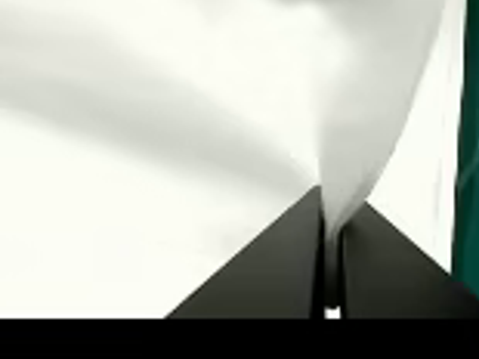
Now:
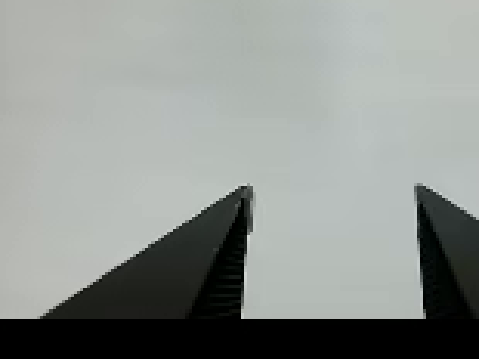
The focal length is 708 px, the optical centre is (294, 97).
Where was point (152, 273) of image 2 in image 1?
on the gripper
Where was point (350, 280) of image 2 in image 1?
out of view
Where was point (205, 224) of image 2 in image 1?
on the gripper
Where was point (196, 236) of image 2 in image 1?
on the gripper
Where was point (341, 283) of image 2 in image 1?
out of view
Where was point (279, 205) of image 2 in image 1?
out of view
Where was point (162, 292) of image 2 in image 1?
on the gripper
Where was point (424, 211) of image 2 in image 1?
on the gripper
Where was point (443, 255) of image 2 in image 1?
on the gripper
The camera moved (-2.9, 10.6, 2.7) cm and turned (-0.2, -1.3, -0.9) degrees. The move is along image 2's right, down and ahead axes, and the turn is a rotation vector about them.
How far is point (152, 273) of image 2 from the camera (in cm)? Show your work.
Match in image 1: it moves with the camera, so can't triangulate
Estimated depth: about 12.0 cm
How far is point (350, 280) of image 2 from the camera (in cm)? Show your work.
Match in image 1: out of view, so can't triangulate
Estimated depth: about 33.8 cm
